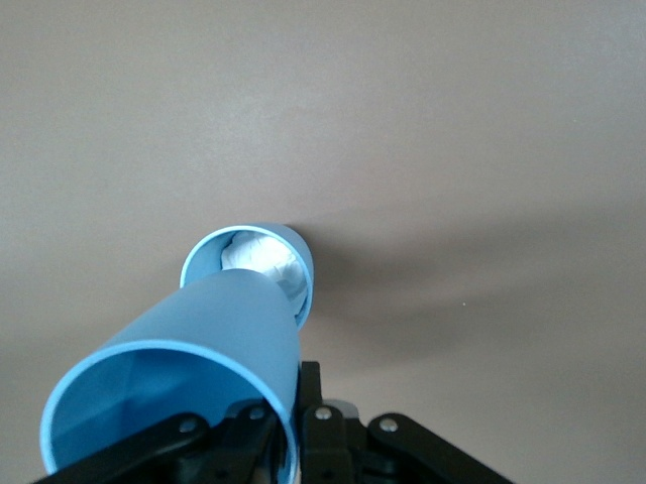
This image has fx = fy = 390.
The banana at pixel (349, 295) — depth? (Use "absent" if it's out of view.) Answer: absent
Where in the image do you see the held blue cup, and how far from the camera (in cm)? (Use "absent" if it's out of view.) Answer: (186, 373), 18.5 centimetres
